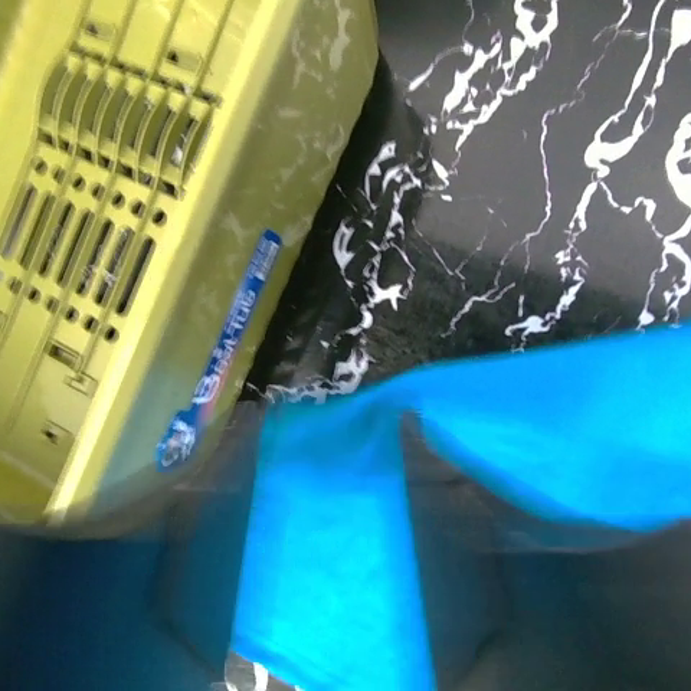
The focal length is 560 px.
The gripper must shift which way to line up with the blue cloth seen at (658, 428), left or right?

right

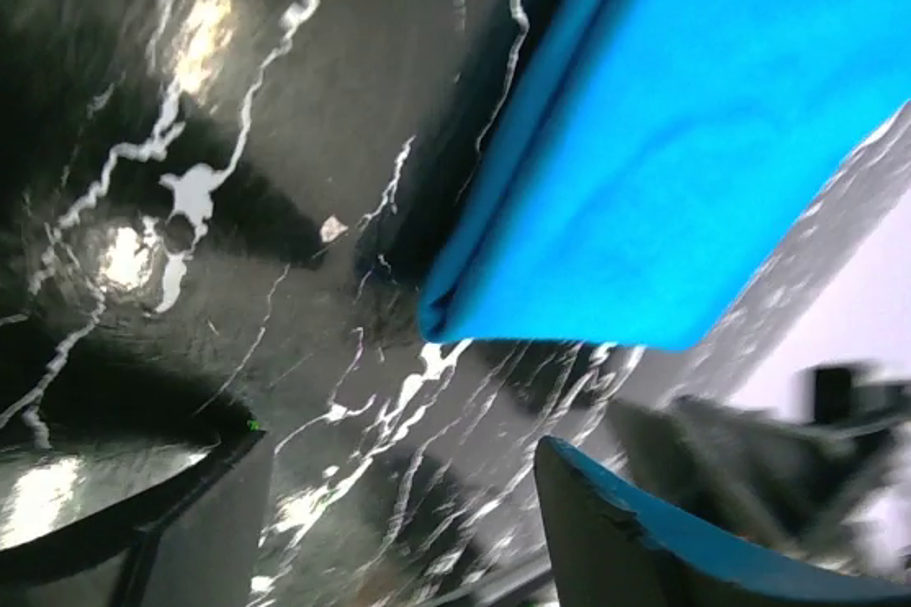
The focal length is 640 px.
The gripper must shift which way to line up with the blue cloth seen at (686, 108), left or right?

right

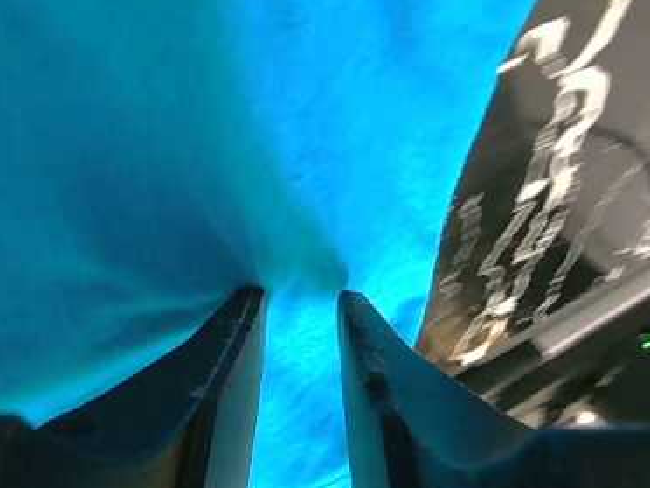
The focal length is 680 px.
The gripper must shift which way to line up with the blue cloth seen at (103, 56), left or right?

left

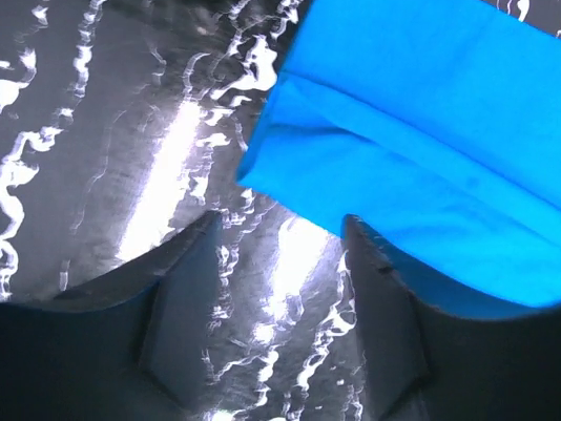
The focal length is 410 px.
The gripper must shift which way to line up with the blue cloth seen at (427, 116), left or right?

right

